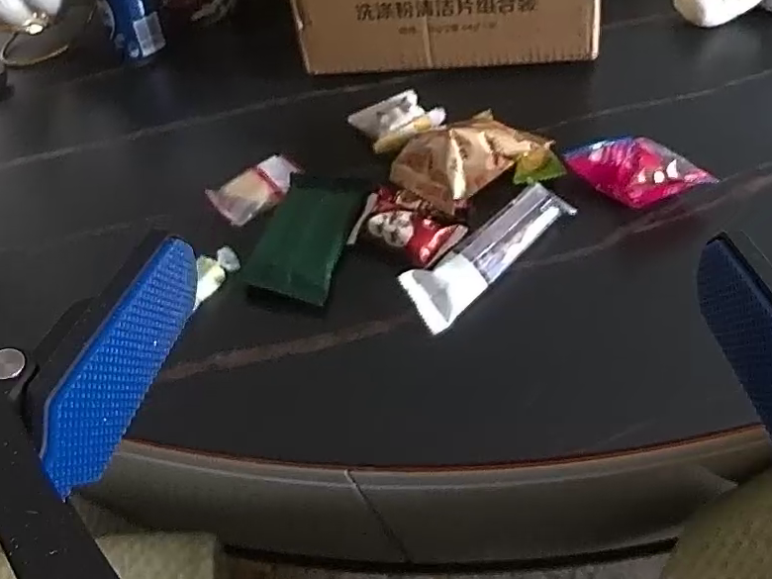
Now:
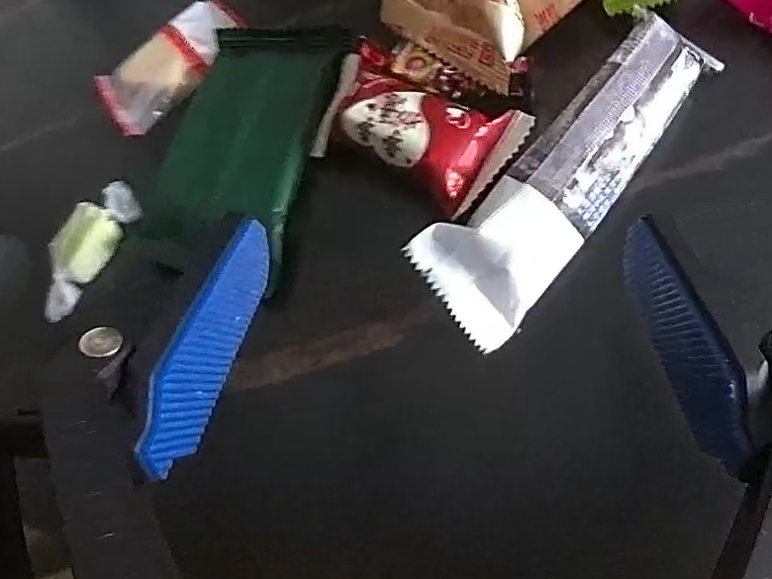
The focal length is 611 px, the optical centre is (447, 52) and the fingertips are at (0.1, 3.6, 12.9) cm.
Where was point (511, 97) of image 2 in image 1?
[457, 219]
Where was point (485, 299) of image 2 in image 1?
[435, 307]
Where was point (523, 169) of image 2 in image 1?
[458, 249]
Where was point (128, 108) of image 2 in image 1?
[230, 210]
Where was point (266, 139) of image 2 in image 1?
[321, 233]
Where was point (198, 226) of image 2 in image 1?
[280, 272]
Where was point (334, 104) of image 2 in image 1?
[362, 217]
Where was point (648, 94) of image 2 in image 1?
[527, 220]
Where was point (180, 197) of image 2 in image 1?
[270, 258]
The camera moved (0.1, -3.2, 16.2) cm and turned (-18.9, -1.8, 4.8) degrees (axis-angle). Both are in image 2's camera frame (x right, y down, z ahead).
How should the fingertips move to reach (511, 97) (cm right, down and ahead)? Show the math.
In image 1: (457, 219)
Lens distortion: too large to triangulate
Estimated depth ≈ 17.2 cm
Right of the camera = (x − centre x) × depth ÷ focal length = (511 − 447) × 17.2 ÷ 611 = 1.8 cm
Down from the camera = (y − centre y) × depth ÷ focal length = (97 − 52) × 17.2 ÷ 611 = 1.3 cm
From the fingertips = (right, down, depth) − fingertips = (1.8, 1.3, 17.2) − (0.1, 3.6, 12.9) = (1.7, -2.3, 4.3) cm
Between the fingers? no
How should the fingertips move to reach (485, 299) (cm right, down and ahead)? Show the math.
In image 1: (435, 307)
Lens distortion: noticeable, but triangulation still works here
Without the rotation = (435, 307) rotated by (18.9, 1.8, -4.8) degrees = (466, 92)
Disparity in y = 92 − 299 = -207 px
Pixels from centre = 92 − 52 = 40 px
Depth = (focal length × move down − pixels from centre × move ahead) ÷ disparity = (611 × (-3.2) − 40 × 16.2) ÷ (-207) = (-1955.2 − 648) ÷ (-207) = -2603.2 ÷ (-207) = 12.6 cm
Right of the camera ≈ 0.8 cm
Down from the camera ≈ 5.4 cm
From the fingertips = (right, down, depth) − fingertips = (0.8, 5.4, 12.6) − (0.1, 3.6, 12.9) = (0.7, 1.8, -0.3) cm
Between the fingers? maybe
